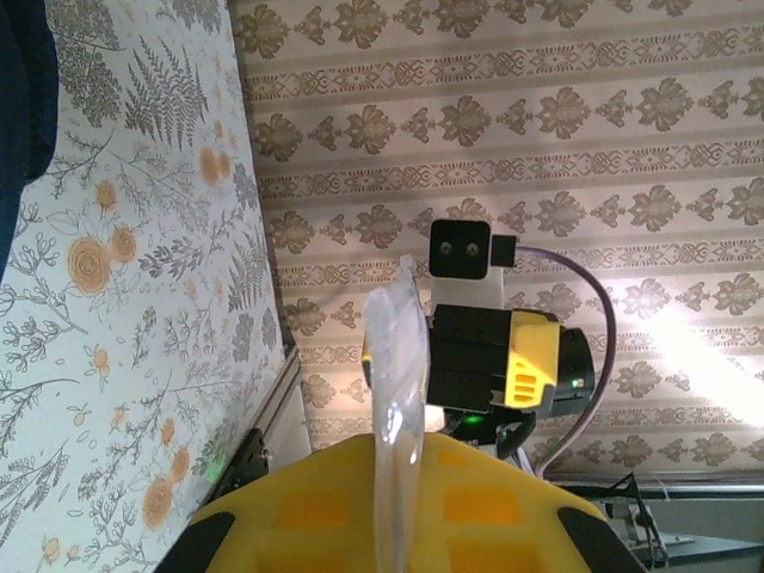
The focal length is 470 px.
Input: Distance the end effector must still advance to draw even with the navy fabric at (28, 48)? Give it in centimetres. Tell me briefly.
Output: It's 15.2 cm.
Input: How far is the navy fabric displaced sideways from the gripper fingers? Give it in centimetres. Tell me briefly.
Output: Roughly 15.6 cm left.
Input: Determine, in the wrist camera frame, whether the TCP must shift up or down to point straight at the navy fabric. Tell me briefly.
Output: Shift up.
